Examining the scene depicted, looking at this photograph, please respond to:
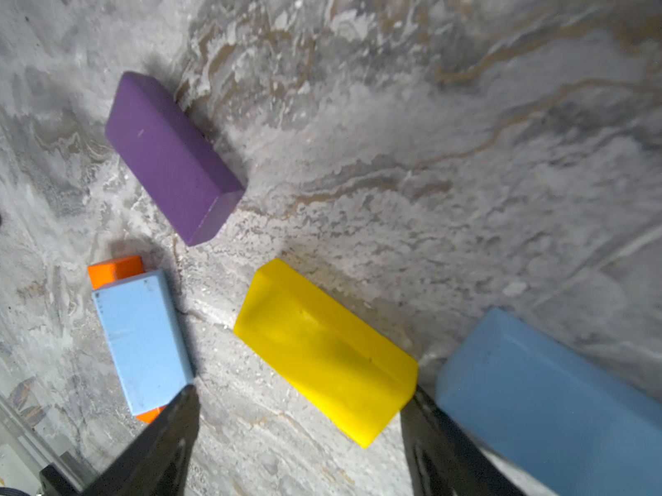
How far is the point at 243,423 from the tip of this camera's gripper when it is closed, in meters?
0.061

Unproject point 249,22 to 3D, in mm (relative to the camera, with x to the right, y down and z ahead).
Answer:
(-27, -69, 89)

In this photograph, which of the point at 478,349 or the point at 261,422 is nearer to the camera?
the point at 478,349

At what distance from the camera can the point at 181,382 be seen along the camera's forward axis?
13.2cm

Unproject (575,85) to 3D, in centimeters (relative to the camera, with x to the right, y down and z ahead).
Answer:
(5.4, -3.4, 6.7)

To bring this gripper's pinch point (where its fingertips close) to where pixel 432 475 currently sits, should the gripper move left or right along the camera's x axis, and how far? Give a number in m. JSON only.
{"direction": "right", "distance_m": 0.037}

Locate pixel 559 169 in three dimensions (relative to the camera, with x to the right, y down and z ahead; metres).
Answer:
(0.054, -0.018, 0.072)

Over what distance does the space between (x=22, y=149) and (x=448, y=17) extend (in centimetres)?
23.5

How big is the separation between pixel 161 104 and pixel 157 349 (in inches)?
4.01

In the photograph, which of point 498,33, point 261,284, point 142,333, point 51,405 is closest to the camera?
point 498,33

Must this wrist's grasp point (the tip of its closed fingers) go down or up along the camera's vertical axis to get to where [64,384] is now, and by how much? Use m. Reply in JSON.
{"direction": "down", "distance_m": 0.060}

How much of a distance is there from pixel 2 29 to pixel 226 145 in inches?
6.51

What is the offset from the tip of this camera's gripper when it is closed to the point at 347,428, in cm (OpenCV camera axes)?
(1.4, 0.5, -0.4)

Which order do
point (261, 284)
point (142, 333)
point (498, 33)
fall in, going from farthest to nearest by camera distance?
point (142, 333), point (261, 284), point (498, 33)

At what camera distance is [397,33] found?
7.6 cm

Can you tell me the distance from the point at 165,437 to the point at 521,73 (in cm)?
12.2

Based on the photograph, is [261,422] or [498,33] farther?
[261,422]

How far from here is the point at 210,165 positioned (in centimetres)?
9.5

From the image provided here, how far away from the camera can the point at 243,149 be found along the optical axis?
0.100 meters

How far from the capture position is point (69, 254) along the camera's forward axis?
0.520 ft

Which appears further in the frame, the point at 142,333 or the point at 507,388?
the point at 142,333

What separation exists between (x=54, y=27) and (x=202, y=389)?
18.3 cm

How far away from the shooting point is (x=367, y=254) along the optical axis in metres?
0.093

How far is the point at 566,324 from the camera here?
3.11 inches

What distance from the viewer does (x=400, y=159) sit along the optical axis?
0.272 ft

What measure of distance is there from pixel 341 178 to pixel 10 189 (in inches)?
9.30

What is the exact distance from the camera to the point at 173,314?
0.427ft
